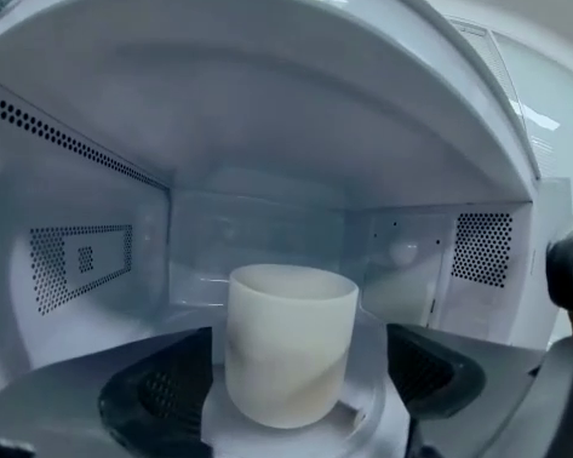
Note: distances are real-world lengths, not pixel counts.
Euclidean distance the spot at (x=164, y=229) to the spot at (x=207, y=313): 5 inches
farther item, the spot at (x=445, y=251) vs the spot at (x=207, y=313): the spot at (x=207, y=313)
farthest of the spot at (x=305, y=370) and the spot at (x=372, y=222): the spot at (x=372, y=222)
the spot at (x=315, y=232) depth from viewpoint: 12 inches
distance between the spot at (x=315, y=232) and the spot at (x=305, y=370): 9 inches
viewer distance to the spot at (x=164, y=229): 9 inches
